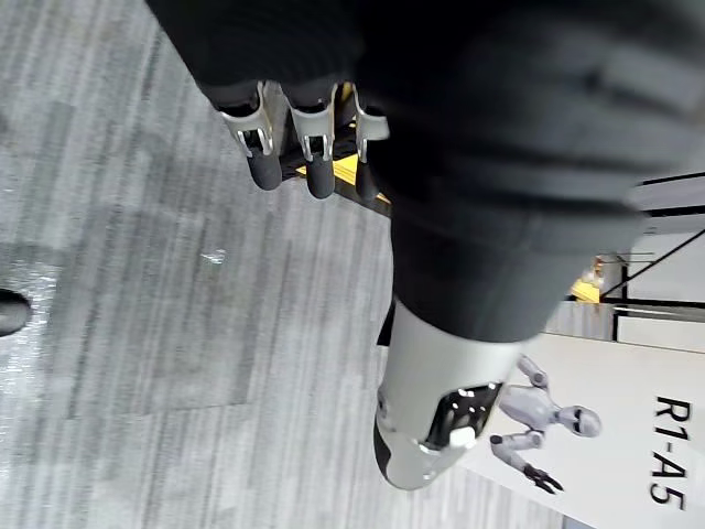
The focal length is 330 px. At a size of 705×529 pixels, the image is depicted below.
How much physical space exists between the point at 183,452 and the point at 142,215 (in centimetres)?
40.6

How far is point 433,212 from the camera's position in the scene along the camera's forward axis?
6.3cm

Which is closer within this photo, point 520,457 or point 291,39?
point 291,39

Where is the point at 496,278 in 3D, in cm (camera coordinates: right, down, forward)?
(2.6, 0.1, 6.4)

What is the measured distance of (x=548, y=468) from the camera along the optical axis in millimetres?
894

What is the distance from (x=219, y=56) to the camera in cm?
7.2

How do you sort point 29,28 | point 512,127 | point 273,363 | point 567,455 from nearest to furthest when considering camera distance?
point 512,127, point 29,28, point 273,363, point 567,455

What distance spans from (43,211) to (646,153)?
0.641 metres

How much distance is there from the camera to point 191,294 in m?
0.579

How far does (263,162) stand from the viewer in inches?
5.72

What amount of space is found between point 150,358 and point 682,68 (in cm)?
65.5

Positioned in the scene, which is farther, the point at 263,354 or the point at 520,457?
the point at 520,457

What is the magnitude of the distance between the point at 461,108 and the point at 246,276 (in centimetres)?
63.4

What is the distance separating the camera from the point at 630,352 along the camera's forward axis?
0.807 meters

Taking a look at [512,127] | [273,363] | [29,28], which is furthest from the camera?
[273,363]

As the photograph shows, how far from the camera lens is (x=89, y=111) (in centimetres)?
49.4

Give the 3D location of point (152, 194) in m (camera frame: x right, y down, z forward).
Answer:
(-0.339, -0.126, 0.542)

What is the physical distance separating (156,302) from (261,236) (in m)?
0.216

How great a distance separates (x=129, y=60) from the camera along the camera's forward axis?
1.716ft

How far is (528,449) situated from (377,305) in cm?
60.7

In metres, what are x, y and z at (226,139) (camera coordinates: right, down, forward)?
(-0.251, -0.248, 0.623)

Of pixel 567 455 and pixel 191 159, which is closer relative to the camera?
pixel 191 159

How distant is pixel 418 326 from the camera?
8.0 cm
